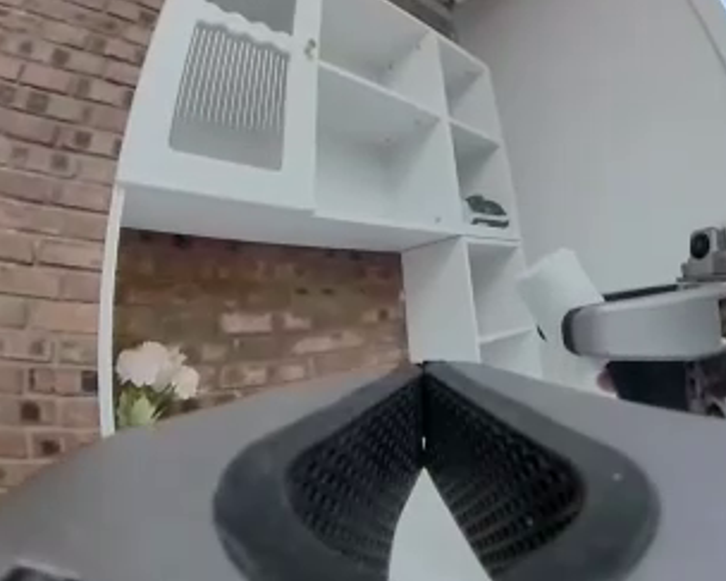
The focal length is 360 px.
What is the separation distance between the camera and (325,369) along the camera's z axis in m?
1.005

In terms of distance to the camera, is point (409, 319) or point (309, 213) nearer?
point (309, 213)

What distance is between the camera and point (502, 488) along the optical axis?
0.082m

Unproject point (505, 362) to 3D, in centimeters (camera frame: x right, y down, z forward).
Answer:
(42.6, 23.6, 109.0)

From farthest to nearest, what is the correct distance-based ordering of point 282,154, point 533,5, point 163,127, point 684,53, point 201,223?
1. point 533,5
2. point 684,53
3. point 201,223
4. point 282,154
5. point 163,127

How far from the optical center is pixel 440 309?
0.963 meters

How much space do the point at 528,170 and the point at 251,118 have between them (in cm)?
116.4

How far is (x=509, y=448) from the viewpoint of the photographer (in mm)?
79

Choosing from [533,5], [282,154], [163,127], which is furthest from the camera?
[533,5]

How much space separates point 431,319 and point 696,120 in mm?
1096

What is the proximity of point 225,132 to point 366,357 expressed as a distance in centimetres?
74.0

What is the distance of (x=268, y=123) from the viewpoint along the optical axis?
58.5 centimetres

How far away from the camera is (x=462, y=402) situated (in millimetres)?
100

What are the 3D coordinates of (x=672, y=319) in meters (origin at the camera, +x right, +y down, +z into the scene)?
(0.152, 0.025, 0.148)

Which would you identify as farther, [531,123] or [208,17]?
[531,123]

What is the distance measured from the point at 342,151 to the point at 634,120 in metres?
1.040

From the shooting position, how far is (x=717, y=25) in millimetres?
632

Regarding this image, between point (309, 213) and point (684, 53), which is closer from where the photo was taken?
point (309, 213)

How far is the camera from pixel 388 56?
1015 millimetres

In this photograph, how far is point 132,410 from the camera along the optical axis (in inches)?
23.75

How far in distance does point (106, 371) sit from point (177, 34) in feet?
1.701

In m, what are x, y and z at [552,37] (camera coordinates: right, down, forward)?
(0.810, -1.052, 1.137)

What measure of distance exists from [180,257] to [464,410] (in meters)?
0.836
